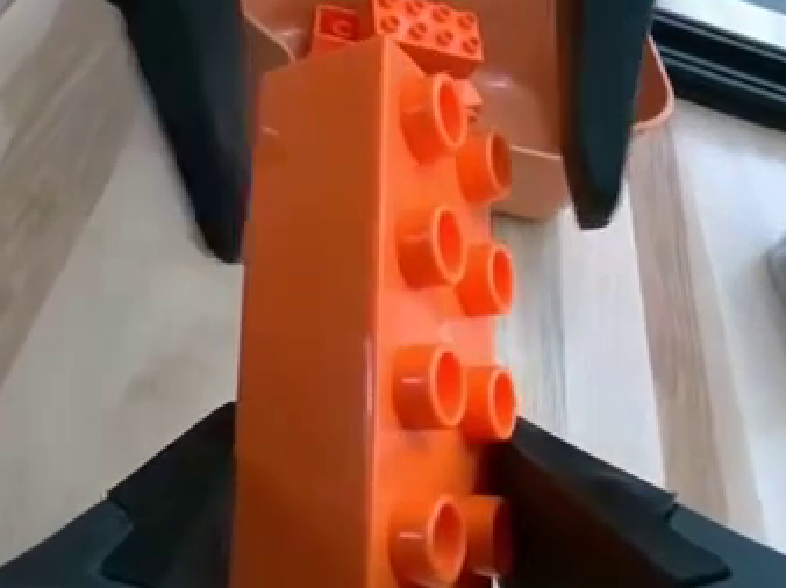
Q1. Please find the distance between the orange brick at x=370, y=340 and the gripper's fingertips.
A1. 2.7 cm

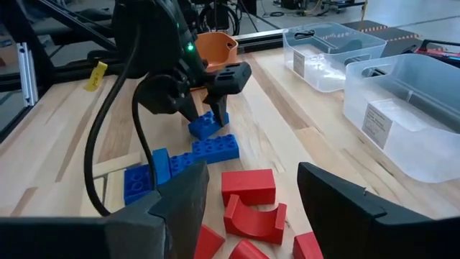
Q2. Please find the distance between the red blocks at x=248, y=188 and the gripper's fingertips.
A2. 15.5 cm

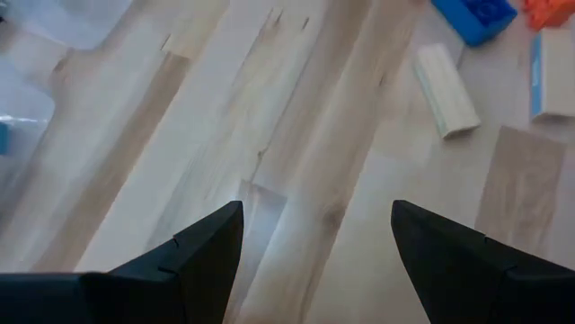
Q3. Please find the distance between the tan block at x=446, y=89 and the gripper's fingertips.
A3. 17.4 cm

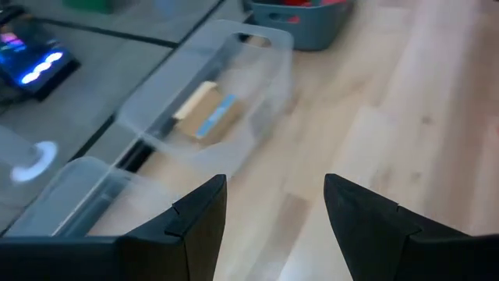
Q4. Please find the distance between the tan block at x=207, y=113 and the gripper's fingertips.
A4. 25.6 cm

